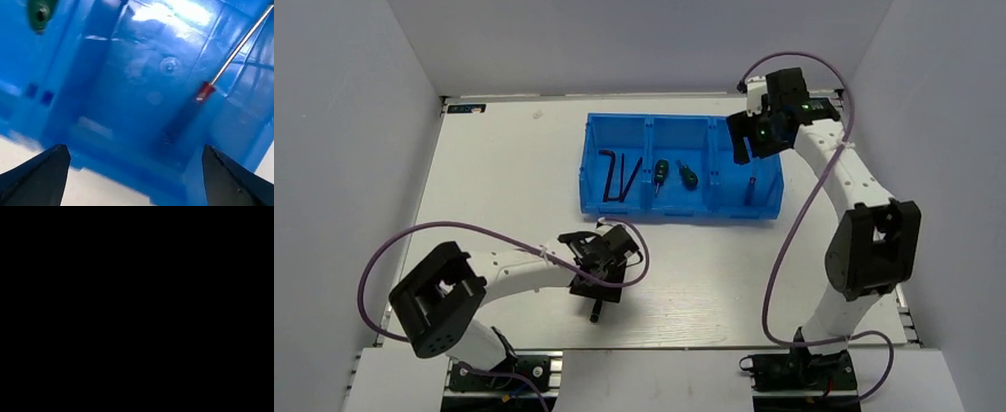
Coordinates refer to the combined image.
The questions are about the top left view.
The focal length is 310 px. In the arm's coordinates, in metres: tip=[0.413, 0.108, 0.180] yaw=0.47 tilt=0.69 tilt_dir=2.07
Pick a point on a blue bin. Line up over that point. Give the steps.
Blue bin: at (133, 168)
Where the gripper would land: (146, 103)
Offset right in the image ≈ -0.012 m
Offset up in the image ≈ -0.056 m
Image right, in the arm's axes = (cos(yaw), sin(yaw)) = (cos(0.47), sin(0.47)) = (0.892, 0.453)
Image up, in the arm's axes = (-sin(yaw), cos(yaw)) = (-0.453, 0.892)
Move = offset right × image right + offset up × image up = -0.012 × (0.892, 0.453) + (-0.056) × (-0.453, 0.892) = (0.015, -0.055) m
New position = tip + move = (0.413, 0.108) + (0.015, -0.055) = (0.428, 0.053) m
Distance to move = √(0.015² + (-0.055)²) = 0.057 m
Already lined up (within 0.02 m)? 0.057 ≥ 0.02, so no
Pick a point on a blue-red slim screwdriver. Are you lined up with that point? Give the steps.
Blue-red slim screwdriver: at (210, 85)
Where the gripper would land: (146, 103)
Offset right in the image ≈ 0.062 m
Offset up in the image ≈ 0.018 m
Image right, in the arm's axes = (cos(yaw), sin(yaw)) = (cos(0.47), sin(0.47)) = (0.892, 0.453)
Image up, in the arm's axes = (-sin(yaw), cos(yaw)) = (-0.453, 0.892)
Move = offset right × image right + offset up × image up = 0.062 × (0.892, 0.453) + 0.018 × (-0.453, 0.892) = (0.047, 0.044) m
New position = tip + move = (0.413, 0.108) + (0.047, 0.044) = (0.460, 0.152) m
Distance to move = √(0.047² + 0.044²) = 0.064 m
Lined up (within 0.02 m)? 0.064 ≥ 0.02, so no
